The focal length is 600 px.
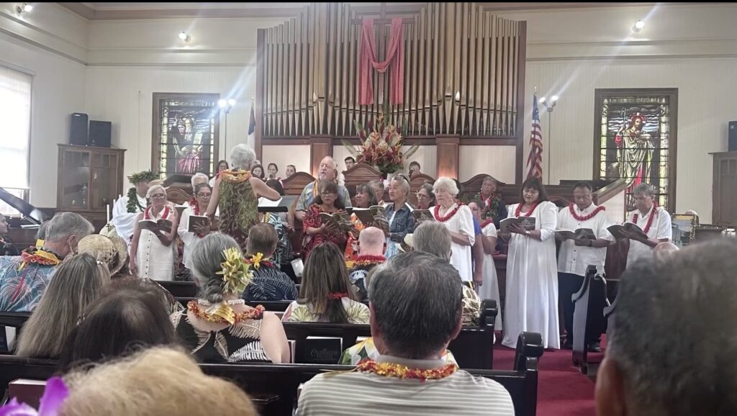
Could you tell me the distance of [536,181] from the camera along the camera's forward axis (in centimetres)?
546

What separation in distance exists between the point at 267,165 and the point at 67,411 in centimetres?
1004

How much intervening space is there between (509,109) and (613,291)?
19.9 feet

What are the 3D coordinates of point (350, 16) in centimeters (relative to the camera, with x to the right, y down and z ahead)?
(-32, -343, 1067)

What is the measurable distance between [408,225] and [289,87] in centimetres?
611

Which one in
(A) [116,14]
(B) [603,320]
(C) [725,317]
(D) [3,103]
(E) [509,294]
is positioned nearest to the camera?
(C) [725,317]

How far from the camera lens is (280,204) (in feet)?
21.0

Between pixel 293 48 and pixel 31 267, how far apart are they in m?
8.20

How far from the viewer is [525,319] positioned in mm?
5348

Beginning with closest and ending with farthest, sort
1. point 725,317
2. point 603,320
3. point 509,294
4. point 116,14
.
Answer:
1. point 725,317
2. point 603,320
3. point 509,294
4. point 116,14

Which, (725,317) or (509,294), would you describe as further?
(509,294)

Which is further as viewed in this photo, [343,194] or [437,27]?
[437,27]

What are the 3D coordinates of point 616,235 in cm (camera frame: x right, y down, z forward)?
(227, 25, 546)

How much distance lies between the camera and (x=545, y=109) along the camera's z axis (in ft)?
36.0

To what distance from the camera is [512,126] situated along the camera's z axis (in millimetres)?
10289

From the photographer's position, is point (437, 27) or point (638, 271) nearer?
point (638, 271)

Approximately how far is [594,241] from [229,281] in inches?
161

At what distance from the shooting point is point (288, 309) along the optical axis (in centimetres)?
302

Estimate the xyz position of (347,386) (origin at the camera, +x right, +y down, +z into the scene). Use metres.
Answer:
(-0.05, 0.44, 1.46)

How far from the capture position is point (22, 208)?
28.4ft

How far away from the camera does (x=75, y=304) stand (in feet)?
7.55

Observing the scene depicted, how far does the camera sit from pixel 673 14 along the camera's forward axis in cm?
1066

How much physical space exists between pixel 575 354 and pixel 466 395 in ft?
11.8
